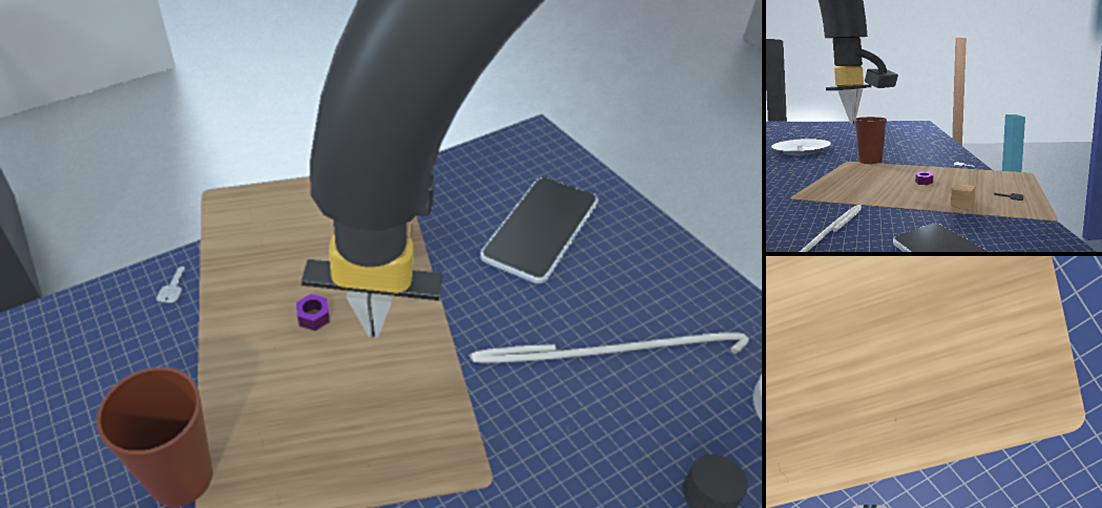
Q: The spot at (1052, 319): more than 34 cm from the lens or not? Reply YES or NO.
A: NO
Q: what depth is the spot at (1045, 456) at
No need to be exact. Reply in plain English.
A: The photo places the spot at (1045, 456) at a depth of 24 cm.
Q: What is the distance between the camera and the spot at (817, 386)? No need to be exact. Reply in plain English.
A: The spot at (817, 386) lies at roughly 22 cm from the camera.
Q: Say which is more distant from the camera: the spot at (947, 425) or the spot at (943, 300). Reply in plain English.
A: Of the spot at (947, 425) and the spot at (943, 300), the more remote from the camera is the spot at (947, 425).
